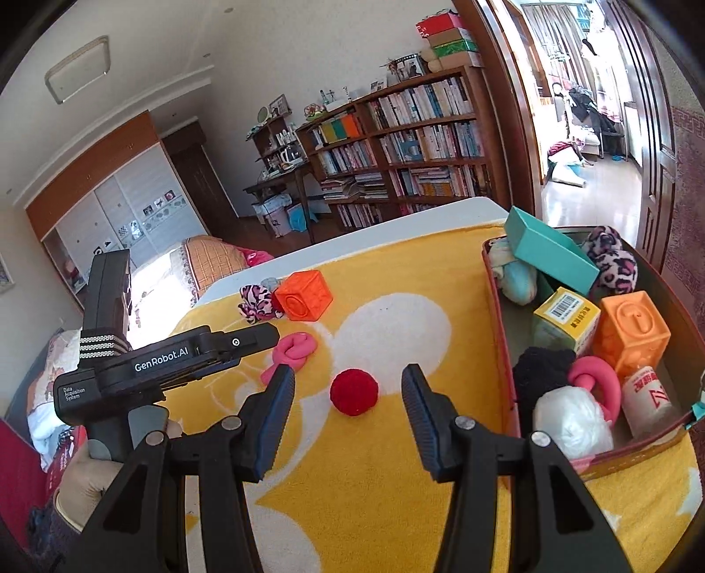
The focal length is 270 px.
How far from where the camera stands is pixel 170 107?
2.78 meters

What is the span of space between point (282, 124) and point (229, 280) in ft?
8.05

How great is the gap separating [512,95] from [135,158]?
4.25 m

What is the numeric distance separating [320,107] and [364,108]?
60.5 centimetres

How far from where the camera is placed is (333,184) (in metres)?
2.18

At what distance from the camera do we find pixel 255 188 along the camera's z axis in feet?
8.93

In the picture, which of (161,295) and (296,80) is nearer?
(161,295)

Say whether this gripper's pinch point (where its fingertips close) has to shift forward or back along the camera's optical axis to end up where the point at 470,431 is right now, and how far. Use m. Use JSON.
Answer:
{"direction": "back", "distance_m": 0.059}

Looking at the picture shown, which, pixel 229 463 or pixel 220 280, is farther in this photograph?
pixel 220 280

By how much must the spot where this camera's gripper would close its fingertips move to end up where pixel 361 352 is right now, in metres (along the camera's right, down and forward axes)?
(0.016, 0.020, 0.161)

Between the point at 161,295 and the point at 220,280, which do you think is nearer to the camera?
the point at 220,280

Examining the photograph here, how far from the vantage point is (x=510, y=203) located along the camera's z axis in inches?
52.50

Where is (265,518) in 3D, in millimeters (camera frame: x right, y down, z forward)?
(-66, 178, 160)

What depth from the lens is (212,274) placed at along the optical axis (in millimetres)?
1309

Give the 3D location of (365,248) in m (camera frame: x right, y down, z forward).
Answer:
(0.037, -0.104, 0.530)

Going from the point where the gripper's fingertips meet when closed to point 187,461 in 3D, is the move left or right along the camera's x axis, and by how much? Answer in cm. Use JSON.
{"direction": "left", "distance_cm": 5.0}

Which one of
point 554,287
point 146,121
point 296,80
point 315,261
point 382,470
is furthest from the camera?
point 146,121

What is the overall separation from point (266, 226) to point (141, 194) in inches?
77.72

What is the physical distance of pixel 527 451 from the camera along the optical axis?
6.0 cm

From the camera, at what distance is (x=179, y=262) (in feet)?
4.51

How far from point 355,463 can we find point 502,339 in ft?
0.47

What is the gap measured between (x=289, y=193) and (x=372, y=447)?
340.7cm

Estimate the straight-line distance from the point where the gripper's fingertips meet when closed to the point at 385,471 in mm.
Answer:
103

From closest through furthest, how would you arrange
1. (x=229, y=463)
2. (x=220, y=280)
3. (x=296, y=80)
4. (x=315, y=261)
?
1. (x=229, y=463)
2. (x=315, y=261)
3. (x=220, y=280)
4. (x=296, y=80)

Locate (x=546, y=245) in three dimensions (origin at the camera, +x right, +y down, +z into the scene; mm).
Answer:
(161, -44, 171)

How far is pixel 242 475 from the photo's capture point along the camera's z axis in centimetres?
6.3

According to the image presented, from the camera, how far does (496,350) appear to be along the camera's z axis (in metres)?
0.22
